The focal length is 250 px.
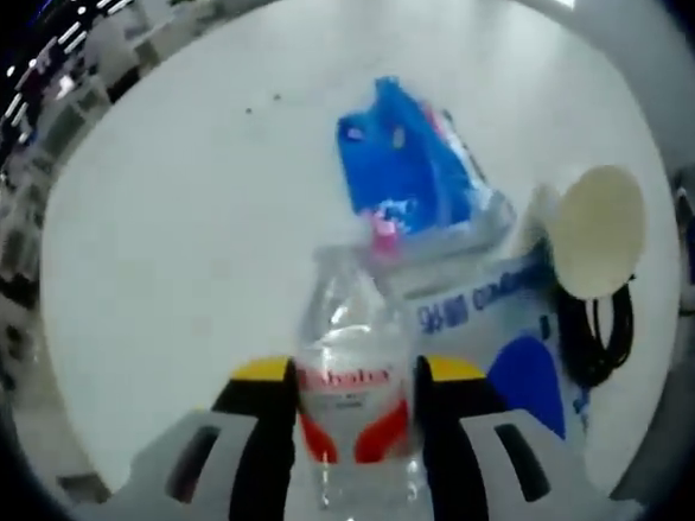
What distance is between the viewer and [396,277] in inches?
6.03

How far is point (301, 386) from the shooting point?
3.58 inches

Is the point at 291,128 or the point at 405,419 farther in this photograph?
the point at 291,128

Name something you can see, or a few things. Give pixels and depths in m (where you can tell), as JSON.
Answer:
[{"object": "flat white-and-blue pack", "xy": [498, 319], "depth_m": 0.128}, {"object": "blue snack packet", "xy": [403, 171], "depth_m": 0.153}, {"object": "paper cup", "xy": [599, 230]}, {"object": "coiled black cable", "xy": [594, 337]}, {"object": "clear plastic water bottle", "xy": [352, 391]}]

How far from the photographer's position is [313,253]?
0.165m

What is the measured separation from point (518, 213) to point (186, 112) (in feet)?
1.314

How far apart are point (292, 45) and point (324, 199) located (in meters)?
0.323

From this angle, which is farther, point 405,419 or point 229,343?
point 229,343

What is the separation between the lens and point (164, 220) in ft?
0.618

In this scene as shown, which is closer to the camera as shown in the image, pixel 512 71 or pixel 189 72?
pixel 512 71

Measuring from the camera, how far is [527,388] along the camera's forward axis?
0.368 feet

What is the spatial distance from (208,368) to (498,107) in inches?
14.41

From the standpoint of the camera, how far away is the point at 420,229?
0.439 ft

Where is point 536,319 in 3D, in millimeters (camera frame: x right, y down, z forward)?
(123, 40, 128)

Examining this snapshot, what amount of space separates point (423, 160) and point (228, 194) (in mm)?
154

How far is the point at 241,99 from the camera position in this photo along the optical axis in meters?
0.239

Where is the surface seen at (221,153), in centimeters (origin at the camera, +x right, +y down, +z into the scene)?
(-12.3, -10.2, 20.7)

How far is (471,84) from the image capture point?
0.222 m
